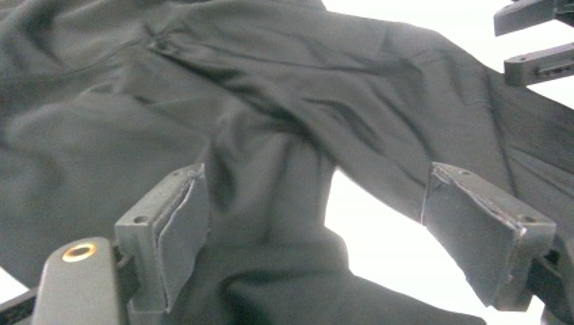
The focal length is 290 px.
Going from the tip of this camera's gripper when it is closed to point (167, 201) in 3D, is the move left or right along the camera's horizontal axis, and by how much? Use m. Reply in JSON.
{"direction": "left", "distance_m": 0.041}

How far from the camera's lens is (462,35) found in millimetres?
312

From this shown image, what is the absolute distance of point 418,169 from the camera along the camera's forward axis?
205 millimetres

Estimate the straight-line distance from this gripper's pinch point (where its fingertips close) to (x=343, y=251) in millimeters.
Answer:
71

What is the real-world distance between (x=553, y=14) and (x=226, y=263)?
1.015ft

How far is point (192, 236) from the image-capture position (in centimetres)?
8.8

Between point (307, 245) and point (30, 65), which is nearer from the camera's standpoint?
point (307, 245)

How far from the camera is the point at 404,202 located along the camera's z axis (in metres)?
0.189

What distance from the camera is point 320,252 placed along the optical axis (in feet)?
0.536

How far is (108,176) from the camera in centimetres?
17.3

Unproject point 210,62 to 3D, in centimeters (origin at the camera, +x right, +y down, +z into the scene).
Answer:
(-6.2, -8.1, 23.7)

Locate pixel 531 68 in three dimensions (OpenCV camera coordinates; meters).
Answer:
(0.168, -0.065, 0.201)

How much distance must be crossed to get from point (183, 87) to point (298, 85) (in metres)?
0.088

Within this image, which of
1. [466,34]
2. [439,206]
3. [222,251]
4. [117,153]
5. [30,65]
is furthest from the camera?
[466,34]

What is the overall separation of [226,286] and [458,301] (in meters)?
0.125

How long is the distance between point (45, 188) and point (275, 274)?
13.7cm

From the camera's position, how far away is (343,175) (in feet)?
0.638

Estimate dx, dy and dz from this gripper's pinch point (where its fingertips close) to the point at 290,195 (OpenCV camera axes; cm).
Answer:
(-0.8, 1.3, 6.8)

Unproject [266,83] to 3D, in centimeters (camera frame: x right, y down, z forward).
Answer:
(-1.7, -6.3, 23.3)

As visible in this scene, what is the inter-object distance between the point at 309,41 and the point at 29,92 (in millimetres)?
219

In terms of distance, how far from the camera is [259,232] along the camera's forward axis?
166mm

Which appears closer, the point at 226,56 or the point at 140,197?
the point at 140,197

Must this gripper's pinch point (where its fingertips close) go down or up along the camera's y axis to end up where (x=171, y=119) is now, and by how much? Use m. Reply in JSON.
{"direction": "up", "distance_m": 0.037}

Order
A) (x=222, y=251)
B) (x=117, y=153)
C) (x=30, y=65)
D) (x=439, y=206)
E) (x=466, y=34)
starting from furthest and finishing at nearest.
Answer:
(x=466, y=34)
(x=30, y=65)
(x=117, y=153)
(x=222, y=251)
(x=439, y=206)

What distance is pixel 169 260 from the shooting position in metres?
0.073

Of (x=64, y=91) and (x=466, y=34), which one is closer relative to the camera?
(x=64, y=91)

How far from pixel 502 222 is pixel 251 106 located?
0.582ft
